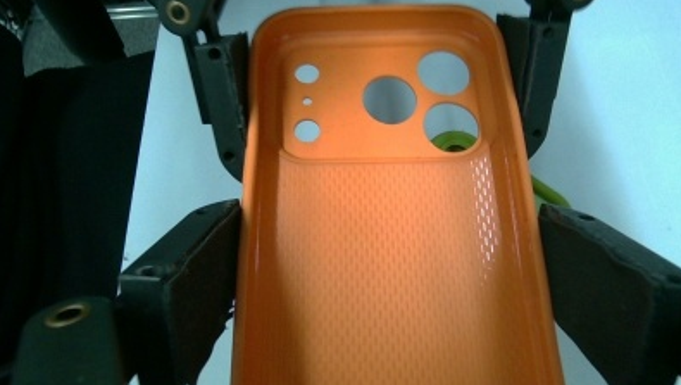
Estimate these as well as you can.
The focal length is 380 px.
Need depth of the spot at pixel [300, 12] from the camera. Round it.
roughly 10 centimeters

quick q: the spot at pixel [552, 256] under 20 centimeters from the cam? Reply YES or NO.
YES

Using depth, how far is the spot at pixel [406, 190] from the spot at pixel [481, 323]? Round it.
roughly 4 centimeters

